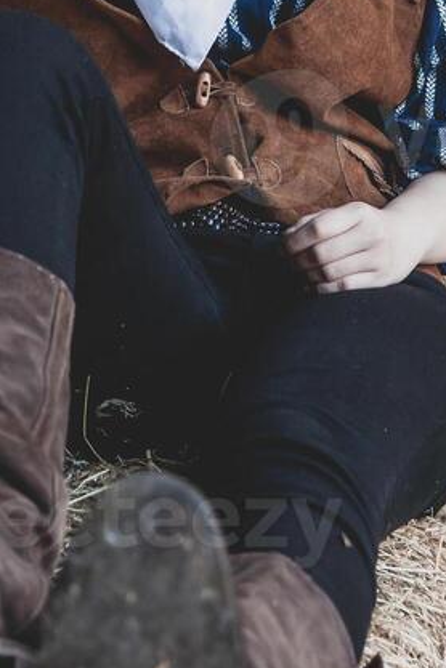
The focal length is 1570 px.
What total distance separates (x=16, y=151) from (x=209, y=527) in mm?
361

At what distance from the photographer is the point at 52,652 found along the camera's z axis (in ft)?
2.85

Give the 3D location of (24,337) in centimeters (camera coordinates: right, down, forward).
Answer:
(-13, 0, 105)

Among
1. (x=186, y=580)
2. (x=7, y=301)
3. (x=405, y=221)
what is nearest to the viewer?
(x=186, y=580)

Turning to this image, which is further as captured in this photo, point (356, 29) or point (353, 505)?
point (356, 29)

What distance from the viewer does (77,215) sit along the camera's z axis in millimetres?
1159

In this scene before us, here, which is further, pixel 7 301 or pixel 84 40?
pixel 84 40

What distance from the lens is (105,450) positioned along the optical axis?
1441 mm

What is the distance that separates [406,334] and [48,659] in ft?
1.70

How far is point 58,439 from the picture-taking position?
3.50 ft

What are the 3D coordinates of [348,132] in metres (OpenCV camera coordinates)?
(0.12, -0.19, 1.44)

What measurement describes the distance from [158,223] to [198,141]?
163 millimetres

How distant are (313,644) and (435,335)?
0.39 metres

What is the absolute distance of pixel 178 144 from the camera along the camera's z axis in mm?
1400

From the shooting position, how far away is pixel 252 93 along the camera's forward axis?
1.41 metres

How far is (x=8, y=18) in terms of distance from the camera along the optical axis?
1.16 meters

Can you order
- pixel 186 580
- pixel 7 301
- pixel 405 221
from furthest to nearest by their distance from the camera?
pixel 405 221 > pixel 7 301 > pixel 186 580

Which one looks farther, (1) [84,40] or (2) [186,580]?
(1) [84,40]

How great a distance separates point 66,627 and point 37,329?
0.25 m

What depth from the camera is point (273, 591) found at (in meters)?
0.99

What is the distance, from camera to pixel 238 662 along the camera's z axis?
853 millimetres

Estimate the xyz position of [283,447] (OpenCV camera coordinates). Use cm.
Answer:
(4, 8, 114)

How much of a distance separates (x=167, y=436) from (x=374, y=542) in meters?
0.33
